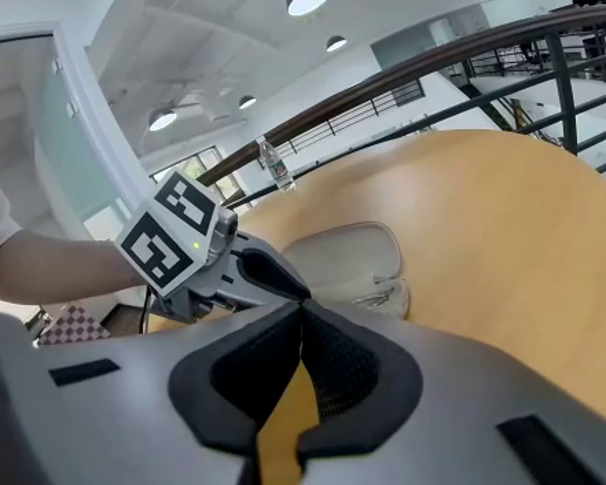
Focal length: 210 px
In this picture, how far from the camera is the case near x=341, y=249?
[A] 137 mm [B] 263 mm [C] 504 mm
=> [B]
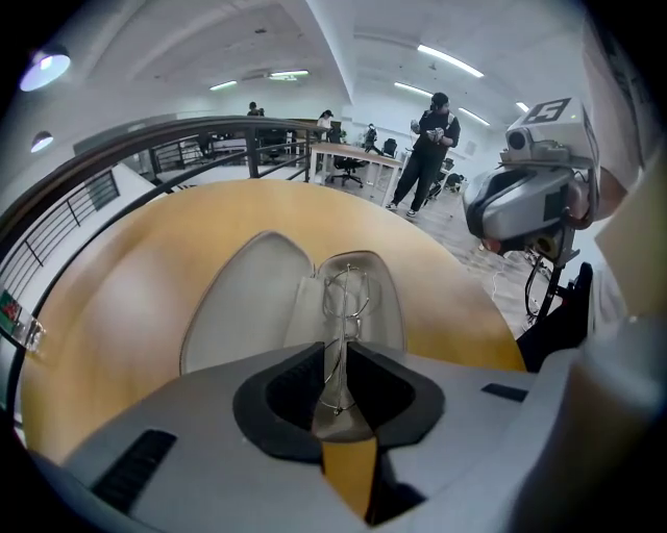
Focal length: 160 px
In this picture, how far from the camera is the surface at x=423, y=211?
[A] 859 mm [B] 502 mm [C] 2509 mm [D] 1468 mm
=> [C]
